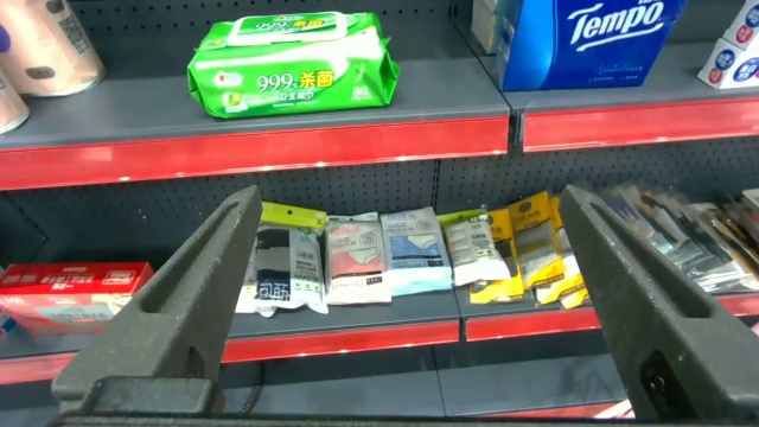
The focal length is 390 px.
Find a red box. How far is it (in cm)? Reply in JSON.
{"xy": [62, 298], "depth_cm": 62.5}
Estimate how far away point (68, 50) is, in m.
0.44
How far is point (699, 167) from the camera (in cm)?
85.5
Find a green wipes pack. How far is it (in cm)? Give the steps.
Position in the image: (304, 63)
Endpoints: (187, 71), (389, 56)
Size in pixels = √((389 − 187)² + (71 − 56)²) = 203 px
True size ≈ 18.8 cm
Depth = focal length × true size ÷ size in pixels = 390 × 18.8 ÷ 203 = 36.1 cm
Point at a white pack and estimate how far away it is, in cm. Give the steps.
Position in the image: (478, 262)
Endpoints: (451, 260), (495, 246)
Size in pixels = √((495 − 451)² + (260 − 246)²) = 46 px
True size ≈ 9.2 cm
Depth = focal length × true size ÷ size in pixels = 390 × 9.2 ÷ 46 = 78.0 cm
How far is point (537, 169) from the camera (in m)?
0.82
